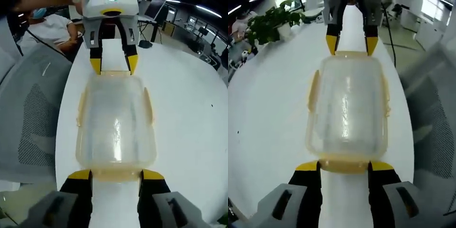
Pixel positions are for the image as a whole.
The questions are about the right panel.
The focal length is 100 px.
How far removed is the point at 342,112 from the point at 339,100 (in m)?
0.027

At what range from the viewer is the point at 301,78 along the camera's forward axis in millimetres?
278

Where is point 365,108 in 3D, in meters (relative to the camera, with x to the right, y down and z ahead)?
(0.047, -0.011, 0.193)

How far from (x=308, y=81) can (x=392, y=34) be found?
252.8cm

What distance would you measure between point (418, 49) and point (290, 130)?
2.593 meters

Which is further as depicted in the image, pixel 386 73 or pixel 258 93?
pixel 258 93

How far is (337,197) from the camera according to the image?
16.2 cm

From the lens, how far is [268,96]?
27.2 centimetres

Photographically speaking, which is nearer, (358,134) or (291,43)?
(358,134)

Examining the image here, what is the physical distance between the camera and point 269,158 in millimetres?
202

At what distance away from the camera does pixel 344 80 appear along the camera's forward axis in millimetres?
203

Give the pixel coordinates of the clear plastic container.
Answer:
(345, 109)

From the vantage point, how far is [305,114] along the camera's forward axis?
23.5 cm

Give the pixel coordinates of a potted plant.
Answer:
[272, 23]

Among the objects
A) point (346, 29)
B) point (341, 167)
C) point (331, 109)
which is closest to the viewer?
point (341, 167)

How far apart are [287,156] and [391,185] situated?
0.229 m

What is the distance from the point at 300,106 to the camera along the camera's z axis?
0.800ft

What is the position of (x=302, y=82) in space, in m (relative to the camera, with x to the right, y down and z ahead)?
(-0.117, -0.091, 0.270)

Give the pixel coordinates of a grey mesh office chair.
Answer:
[442,123]

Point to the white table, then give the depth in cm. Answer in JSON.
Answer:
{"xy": [265, 104], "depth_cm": 26.2}

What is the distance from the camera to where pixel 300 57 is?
0.319 metres
